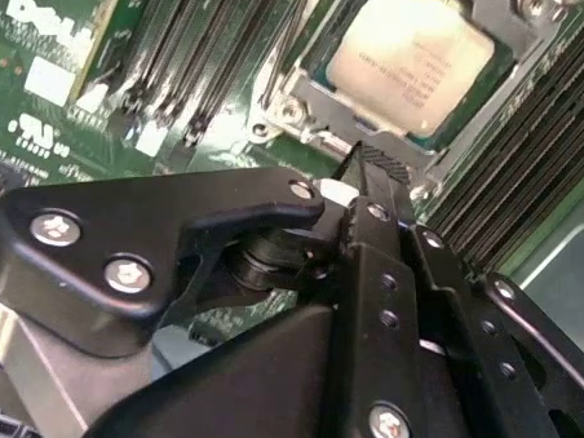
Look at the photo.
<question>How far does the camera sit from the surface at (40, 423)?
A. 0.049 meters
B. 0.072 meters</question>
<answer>B.</answer>
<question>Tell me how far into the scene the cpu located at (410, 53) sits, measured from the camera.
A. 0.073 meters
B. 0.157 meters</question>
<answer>B.</answer>
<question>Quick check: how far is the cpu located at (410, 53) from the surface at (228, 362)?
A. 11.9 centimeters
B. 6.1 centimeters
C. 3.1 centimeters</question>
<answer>A.</answer>
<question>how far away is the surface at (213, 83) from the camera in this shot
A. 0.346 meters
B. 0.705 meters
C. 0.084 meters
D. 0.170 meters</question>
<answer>D.</answer>
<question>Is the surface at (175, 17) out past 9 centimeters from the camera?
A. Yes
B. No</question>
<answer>A.</answer>
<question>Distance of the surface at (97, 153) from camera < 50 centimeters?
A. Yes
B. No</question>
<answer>A.</answer>
